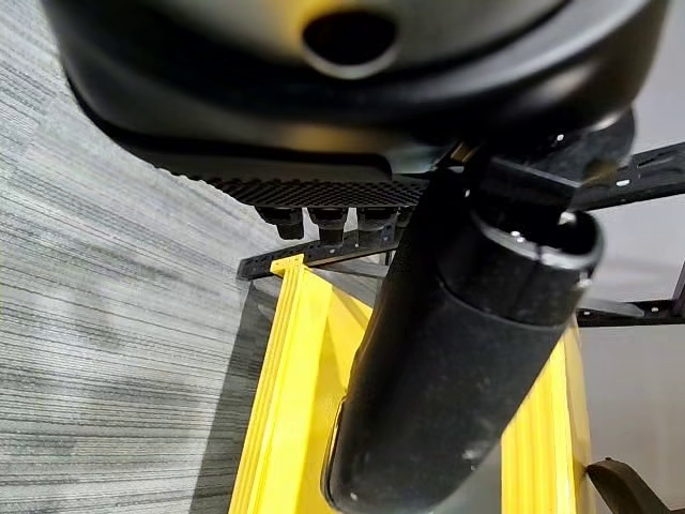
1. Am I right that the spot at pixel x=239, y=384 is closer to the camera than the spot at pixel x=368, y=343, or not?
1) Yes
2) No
2) No
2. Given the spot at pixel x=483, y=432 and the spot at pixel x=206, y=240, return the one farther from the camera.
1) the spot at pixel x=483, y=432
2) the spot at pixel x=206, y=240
2) the spot at pixel x=206, y=240
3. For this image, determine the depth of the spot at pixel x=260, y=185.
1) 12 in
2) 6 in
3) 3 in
3) 3 in
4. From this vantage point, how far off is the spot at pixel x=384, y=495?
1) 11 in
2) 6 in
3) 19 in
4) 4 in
4) 4 in
